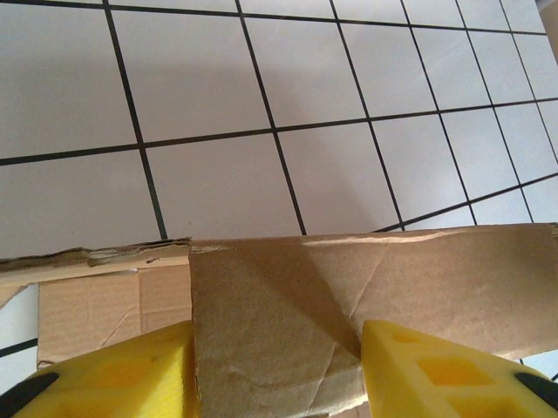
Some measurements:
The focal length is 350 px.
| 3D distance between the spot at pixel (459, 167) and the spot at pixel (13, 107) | 14.9 in |
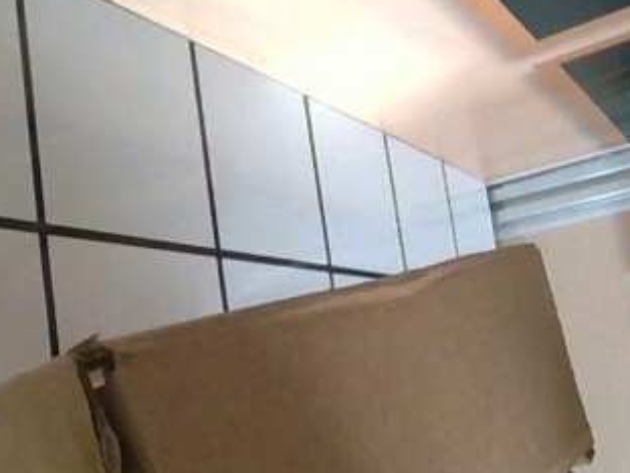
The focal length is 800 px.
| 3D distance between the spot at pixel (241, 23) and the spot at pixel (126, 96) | 2.8 in |
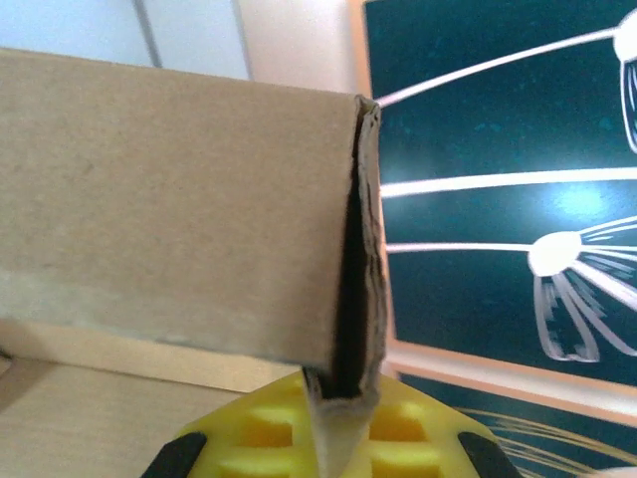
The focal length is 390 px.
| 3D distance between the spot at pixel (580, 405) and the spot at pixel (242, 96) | 16.1 in |
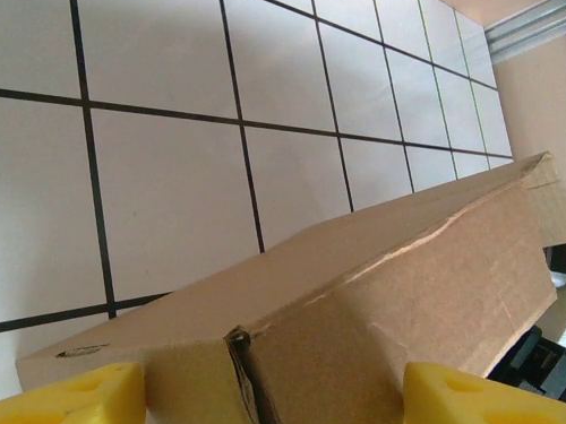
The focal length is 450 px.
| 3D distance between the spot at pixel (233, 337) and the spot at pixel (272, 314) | 0.3 in |
